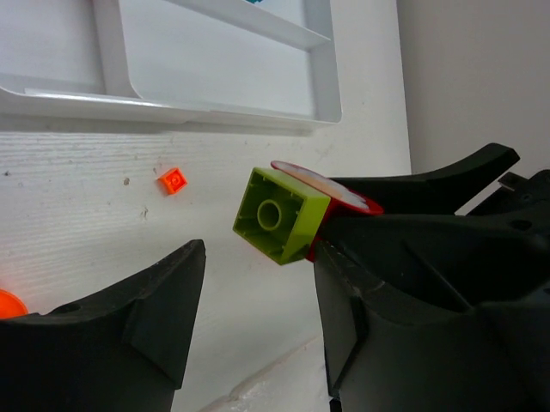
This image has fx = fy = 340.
The photo places the point at [515, 336] at a depth of 3.2 centimeters.
From the viewpoint, the point at [392, 124] is farther than the point at [465, 226] by approximately 45.7 centimeters.
Looking through the camera, the point at [249, 116] is about 29.8 centimeters away.
The actual distance between the point at [392, 124] and the point at [249, 116] is close to 38.9 centimeters.
From the camera's viewpoint, the farther of the point at [24, 289] and the point at [380, 113] is the point at [380, 113].
Measured from the camera, the point at [359, 214] is 15.2 centimeters away.
distance from the point at [24, 289] to the point at [465, 226] is roughly 24.3 centimeters
